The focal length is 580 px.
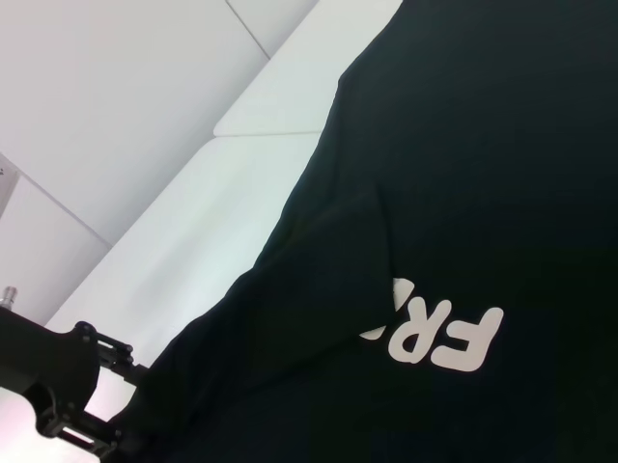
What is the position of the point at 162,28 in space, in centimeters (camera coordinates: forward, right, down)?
(86.9, -22.5, -30.1)

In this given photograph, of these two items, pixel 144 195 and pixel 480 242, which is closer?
pixel 480 242

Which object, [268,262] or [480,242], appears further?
[268,262]

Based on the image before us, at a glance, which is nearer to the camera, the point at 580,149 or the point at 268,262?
the point at 580,149

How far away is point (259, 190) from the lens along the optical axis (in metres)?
0.672

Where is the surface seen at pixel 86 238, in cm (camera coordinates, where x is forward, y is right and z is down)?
(85.7, -33.3, 0.9)

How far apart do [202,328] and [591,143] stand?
337mm

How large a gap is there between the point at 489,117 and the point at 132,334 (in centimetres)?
42.0

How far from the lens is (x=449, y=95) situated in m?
0.555

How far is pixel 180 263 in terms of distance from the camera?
0.671m

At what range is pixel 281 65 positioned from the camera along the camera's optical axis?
2.985 ft

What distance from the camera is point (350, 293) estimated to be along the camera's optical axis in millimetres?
444

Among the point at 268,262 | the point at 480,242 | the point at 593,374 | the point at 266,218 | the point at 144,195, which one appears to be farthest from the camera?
the point at 144,195

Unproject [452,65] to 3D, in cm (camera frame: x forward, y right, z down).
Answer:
(58.6, 13.6, -16.7)

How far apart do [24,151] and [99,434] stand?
1.632ft

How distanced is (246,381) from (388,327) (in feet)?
0.403

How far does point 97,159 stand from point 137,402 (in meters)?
0.476

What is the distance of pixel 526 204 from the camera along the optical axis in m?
0.403

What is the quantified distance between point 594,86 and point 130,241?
0.596 metres

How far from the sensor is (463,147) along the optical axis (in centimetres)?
48.8

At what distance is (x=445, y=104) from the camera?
547 millimetres

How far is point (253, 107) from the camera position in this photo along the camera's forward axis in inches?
33.86

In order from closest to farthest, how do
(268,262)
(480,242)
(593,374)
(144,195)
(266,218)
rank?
(593,374), (480,242), (268,262), (266,218), (144,195)
